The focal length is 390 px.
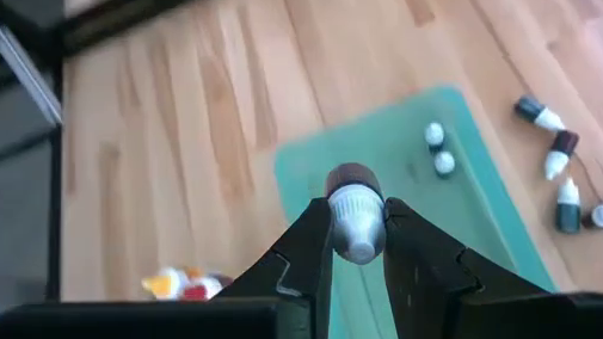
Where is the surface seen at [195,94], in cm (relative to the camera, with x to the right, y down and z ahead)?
(-14.2, -10.1, 52.8)

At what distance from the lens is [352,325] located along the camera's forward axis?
37.3cm

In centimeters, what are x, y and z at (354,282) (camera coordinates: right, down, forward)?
(5.2, 11.1, 38.4)

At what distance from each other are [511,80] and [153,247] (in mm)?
445

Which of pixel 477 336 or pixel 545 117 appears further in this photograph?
pixel 545 117

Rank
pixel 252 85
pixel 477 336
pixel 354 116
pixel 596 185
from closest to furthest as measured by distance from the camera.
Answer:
pixel 477 336 → pixel 596 185 → pixel 354 116 → pixel 252 85

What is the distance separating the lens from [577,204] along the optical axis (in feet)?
1.059

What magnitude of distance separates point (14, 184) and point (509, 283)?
829 millimetres

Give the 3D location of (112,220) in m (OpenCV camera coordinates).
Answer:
(-0.237, 0.064, 0.507)

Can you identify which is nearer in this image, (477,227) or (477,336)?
(477,336)

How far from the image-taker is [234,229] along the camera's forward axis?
0.446m

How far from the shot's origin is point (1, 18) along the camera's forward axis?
1.803 feet

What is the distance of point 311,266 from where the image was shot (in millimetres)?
69

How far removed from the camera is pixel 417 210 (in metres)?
0.384

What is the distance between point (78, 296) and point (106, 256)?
0.056 m

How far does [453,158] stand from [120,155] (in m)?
0.427

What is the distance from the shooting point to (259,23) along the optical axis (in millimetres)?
531

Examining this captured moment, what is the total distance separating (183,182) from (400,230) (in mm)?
439

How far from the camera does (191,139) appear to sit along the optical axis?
507 millimetres

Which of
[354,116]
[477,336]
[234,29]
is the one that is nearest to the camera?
[477,336]

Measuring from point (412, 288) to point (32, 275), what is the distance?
2.279 ft

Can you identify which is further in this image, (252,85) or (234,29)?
(234,29)

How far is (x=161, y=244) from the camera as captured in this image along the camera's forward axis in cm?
47.3
